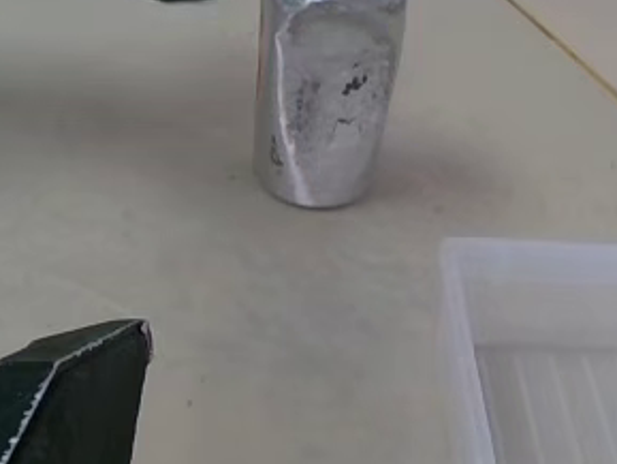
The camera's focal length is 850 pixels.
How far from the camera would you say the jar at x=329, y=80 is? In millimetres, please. It's about 306 millimetres away.
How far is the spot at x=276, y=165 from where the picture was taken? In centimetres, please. It's roughly 33.6 centimetres from the lens.
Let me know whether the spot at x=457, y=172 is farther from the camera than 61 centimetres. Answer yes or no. no
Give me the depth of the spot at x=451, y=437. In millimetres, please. The camera is 272 millimetres from the spot at x=451, y=437.
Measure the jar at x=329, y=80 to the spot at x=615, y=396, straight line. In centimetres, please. My estimate is 15.0 centimetres.
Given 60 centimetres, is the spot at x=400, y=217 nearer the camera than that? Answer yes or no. yes
